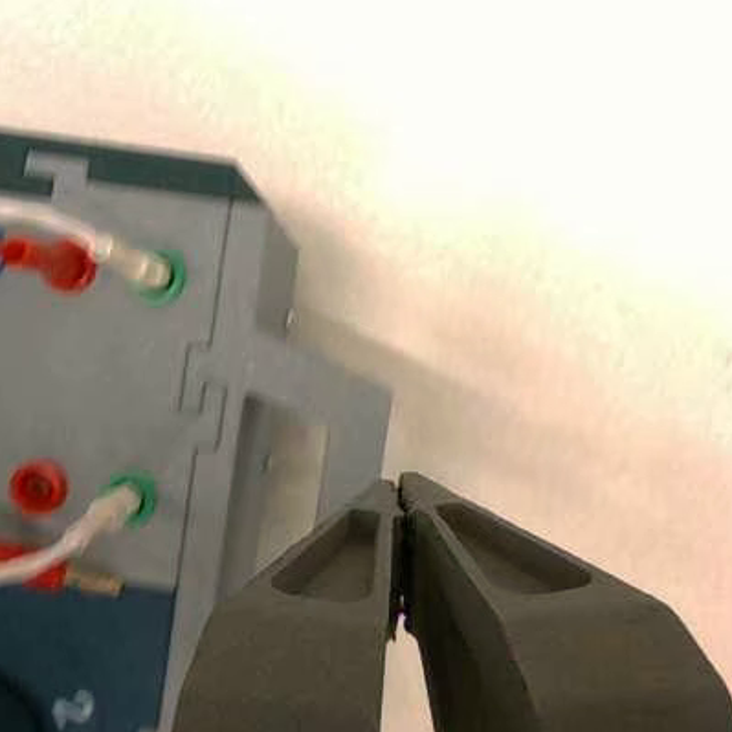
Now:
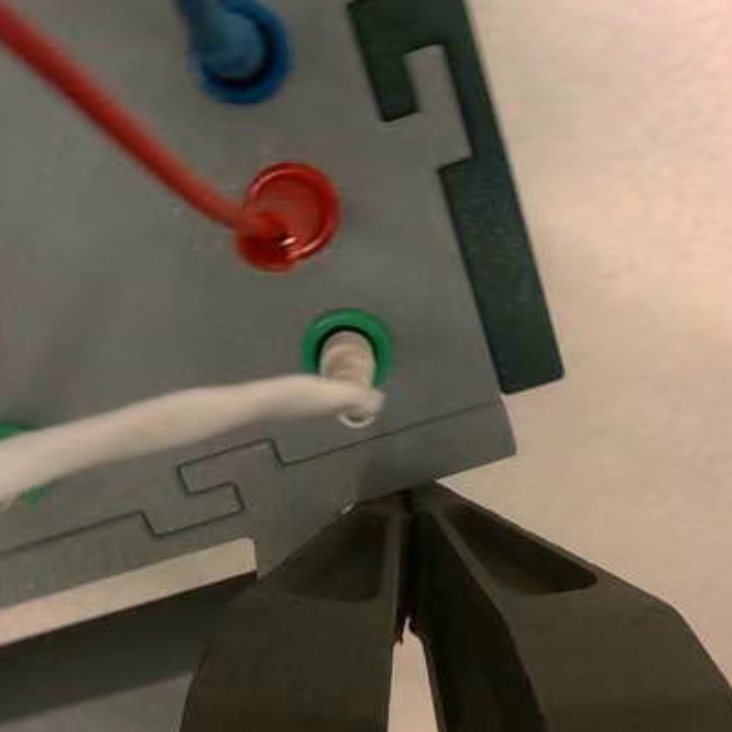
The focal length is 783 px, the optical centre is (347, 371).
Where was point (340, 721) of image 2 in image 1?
on the gripper
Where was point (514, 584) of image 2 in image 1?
on the gripper
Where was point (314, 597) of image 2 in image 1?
on the gripper
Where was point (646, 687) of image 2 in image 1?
on the gripper
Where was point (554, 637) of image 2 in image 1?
on the gripper
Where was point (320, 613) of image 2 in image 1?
on the gripper
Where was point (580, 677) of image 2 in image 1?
on the gripper
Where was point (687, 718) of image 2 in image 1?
on the gripper
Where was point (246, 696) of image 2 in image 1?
on the gripper
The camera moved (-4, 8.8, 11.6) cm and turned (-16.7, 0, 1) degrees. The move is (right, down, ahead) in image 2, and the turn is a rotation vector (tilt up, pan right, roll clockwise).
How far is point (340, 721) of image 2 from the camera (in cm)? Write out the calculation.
Match in image 1: it moves with the camera, so can't triangulate
Depth by eye: about 7.0 cm
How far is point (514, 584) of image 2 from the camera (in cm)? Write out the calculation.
Match in image 1: it moves with the camera, so can't triangulate
Depth by eye: about 9.1 cm
